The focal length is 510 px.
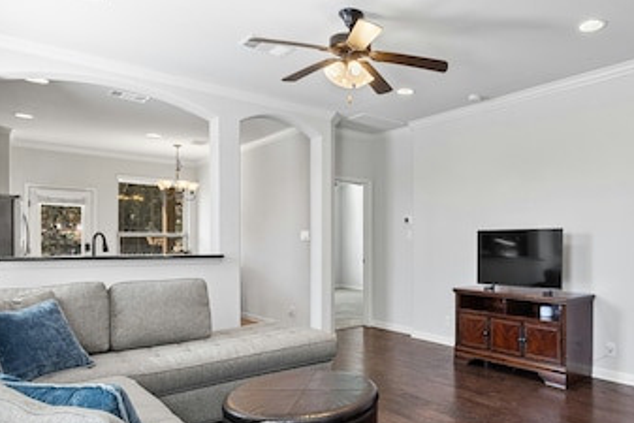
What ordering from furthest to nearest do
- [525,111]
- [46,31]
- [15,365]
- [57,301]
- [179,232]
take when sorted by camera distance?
[179,232]
[525,111]
[46,31]
[57,301]
[15,365]

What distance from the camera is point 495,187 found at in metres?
5.20

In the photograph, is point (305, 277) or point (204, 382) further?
point (305, 277)

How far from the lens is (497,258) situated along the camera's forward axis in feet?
15.6

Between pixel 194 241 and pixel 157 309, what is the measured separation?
6521 mm

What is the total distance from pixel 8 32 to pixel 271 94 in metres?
2.03

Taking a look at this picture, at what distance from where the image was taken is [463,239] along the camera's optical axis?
18.3 ft

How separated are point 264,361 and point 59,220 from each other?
21.7ft

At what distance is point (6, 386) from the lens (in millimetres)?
1664

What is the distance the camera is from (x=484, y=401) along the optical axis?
3578 mm

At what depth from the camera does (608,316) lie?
399 cm

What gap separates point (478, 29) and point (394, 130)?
328 cm

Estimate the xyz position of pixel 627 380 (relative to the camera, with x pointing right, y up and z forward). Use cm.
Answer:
(260, -142, 379)

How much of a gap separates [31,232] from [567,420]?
26.6ft

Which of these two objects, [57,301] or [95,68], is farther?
[95,68]

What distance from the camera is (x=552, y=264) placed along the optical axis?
4.26m

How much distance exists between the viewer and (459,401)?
3.61 m

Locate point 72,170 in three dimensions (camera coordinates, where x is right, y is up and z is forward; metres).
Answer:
(-3.72, 0.60, 9.06)

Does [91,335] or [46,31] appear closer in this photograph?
[91,335]

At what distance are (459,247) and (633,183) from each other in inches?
82.8

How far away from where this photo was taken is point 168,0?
3.48 m

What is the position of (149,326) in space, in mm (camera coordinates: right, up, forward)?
(-1085, -792, 3696)

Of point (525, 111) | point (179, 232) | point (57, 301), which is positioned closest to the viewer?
point (57, 301)
